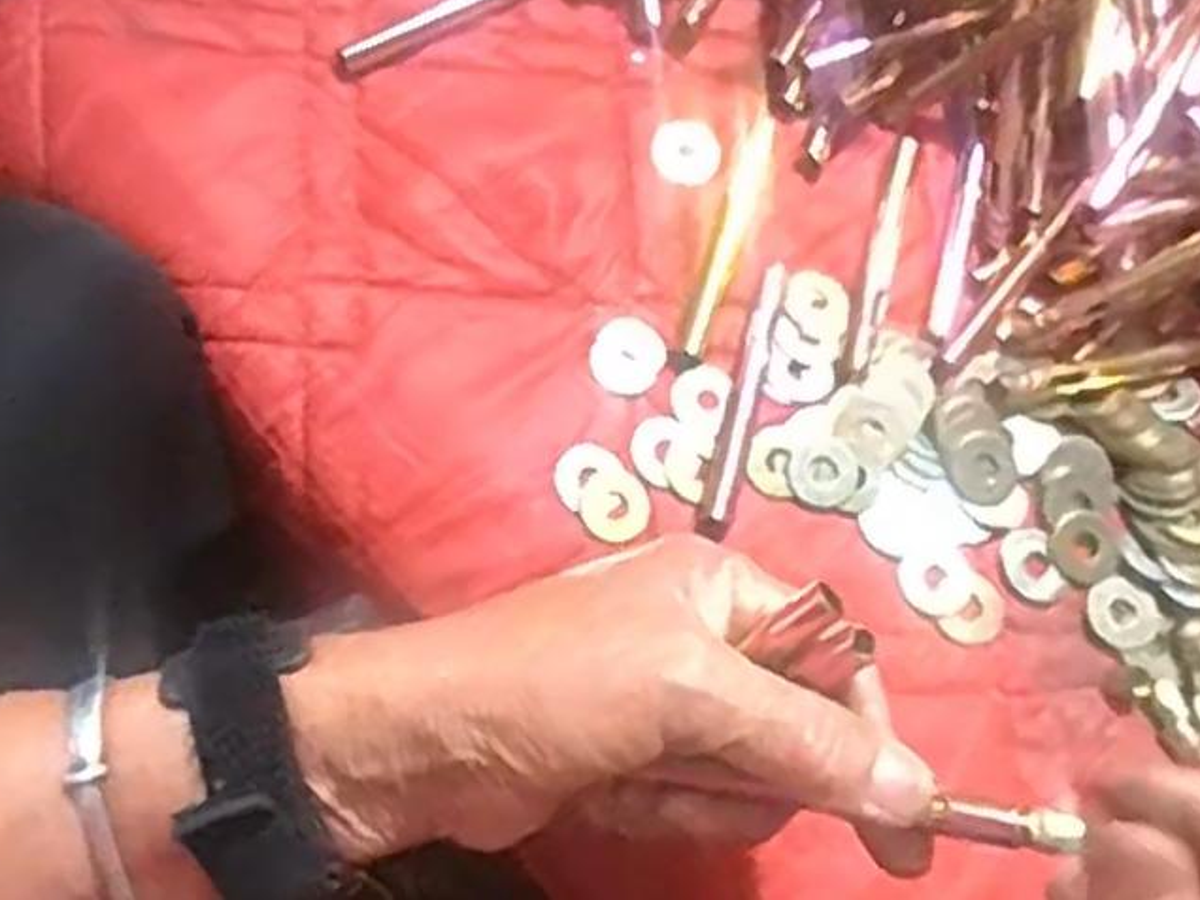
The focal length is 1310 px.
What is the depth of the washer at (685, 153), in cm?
45.0
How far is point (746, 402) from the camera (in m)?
0.407
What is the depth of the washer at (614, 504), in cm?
39.5
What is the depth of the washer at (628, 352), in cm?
41.9
